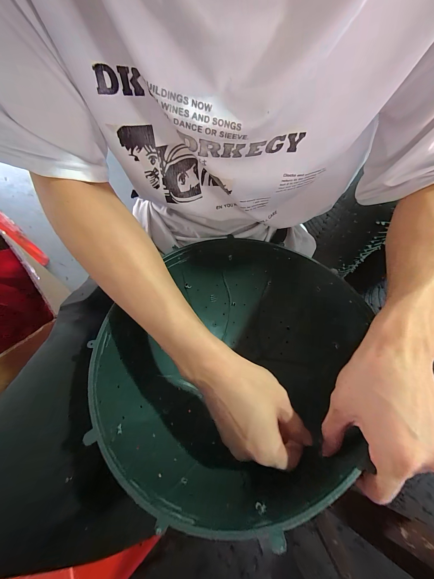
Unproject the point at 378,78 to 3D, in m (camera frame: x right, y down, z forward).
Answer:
(0.128, -0.168, 0.182)

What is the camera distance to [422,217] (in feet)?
0.80

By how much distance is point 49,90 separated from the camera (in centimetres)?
17.5

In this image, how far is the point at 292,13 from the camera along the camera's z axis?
151 millimetres

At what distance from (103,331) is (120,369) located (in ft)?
0.18

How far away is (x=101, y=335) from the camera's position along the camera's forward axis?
0.24 meters

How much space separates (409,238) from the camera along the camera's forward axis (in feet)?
0.79

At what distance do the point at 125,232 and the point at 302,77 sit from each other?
0.19m

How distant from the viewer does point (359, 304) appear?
0.965 ft

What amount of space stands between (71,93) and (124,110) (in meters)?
0.04

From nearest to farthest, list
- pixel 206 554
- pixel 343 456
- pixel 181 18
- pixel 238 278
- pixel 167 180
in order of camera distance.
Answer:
pixel 181 18 < pixel 343 456 < pixel 167 180 < pixel 238 278 < pixel 206 554

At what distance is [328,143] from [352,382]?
230 mm

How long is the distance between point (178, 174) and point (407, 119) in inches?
9.27

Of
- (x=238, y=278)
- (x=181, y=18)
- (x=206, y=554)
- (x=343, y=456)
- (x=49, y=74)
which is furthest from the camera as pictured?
(x=206, y=554)

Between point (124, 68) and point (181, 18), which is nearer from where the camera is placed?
point (181, 18)

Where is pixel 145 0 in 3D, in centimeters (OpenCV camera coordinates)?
(-4.5, -18.2, 14.4)

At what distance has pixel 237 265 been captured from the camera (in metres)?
0.38

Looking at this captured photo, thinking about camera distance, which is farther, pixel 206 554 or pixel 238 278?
pixel 206 554

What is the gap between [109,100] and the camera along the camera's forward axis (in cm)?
18.9

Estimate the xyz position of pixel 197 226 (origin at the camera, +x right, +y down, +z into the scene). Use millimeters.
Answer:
(-30, -97, 355)

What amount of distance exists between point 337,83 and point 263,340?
0.33m

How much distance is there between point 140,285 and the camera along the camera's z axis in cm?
21.6

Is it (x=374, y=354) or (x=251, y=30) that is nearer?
(x=251, y=30)
